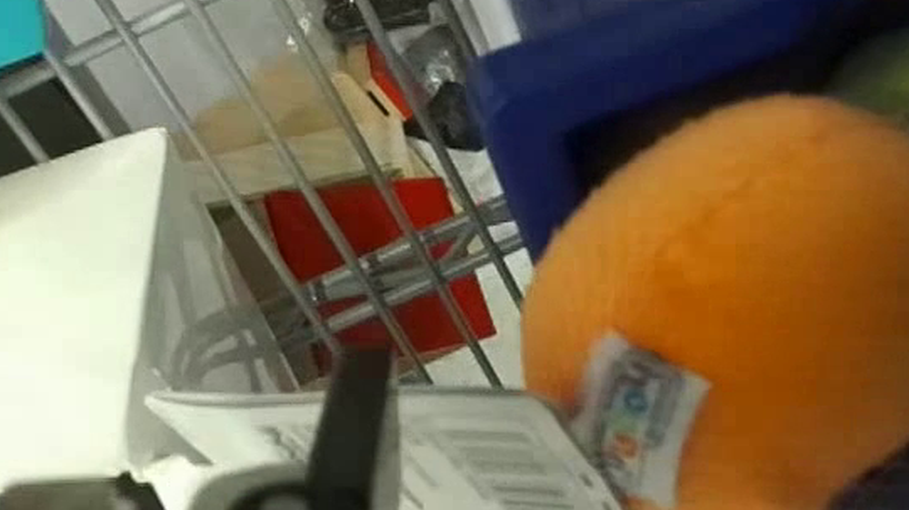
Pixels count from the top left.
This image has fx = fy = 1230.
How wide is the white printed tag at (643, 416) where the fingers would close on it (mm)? The true width of the white printed tag at (643, 416) is 16 millimeters.
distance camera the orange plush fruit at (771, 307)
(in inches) The z-distance from the camera to the orange plush fruit at (771, 307) is 6.6 inches.
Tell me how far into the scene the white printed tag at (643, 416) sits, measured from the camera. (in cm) From the lens, the white printed tag at (643, 416) is about 17.3 centimeters away.
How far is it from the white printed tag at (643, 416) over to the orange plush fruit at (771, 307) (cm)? A straight line from the white printed tag at (643, 416) to the orange plush fruit at (771, 307) would be 2.4 centimeters long.
